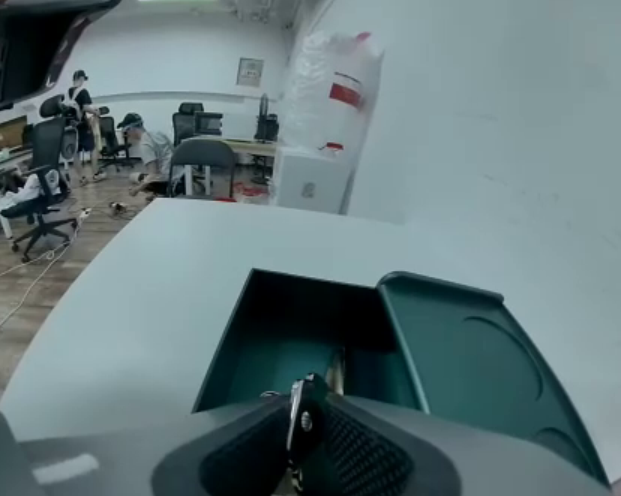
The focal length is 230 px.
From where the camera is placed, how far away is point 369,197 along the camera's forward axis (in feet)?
2.73

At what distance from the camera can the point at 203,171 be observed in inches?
110.04

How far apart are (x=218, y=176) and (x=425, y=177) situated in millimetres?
4008

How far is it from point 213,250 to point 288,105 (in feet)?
2.94

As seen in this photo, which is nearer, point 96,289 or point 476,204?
point 96,289

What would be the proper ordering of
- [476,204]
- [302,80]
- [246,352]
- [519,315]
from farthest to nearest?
1. [302,80]
2. [476,204]
3. [519,315]
4. [246,352]

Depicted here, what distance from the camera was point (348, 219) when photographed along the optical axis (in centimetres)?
54.4

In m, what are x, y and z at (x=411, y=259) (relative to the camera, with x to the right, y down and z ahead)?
(0.191, 0.019, 0.411)

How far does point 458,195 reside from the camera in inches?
17.61

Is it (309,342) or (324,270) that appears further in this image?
(324,270)

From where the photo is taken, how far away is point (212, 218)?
0.40 m

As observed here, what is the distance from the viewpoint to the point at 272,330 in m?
0.21

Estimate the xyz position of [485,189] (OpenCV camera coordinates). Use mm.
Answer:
(337, -124, 383)

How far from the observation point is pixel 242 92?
4.53 m

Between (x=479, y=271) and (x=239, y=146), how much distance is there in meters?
2.08

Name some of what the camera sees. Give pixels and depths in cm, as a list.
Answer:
- container [281, 325]: 21.5 cm

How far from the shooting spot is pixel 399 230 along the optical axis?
56.2 centimetres

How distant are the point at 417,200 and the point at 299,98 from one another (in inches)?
25.71
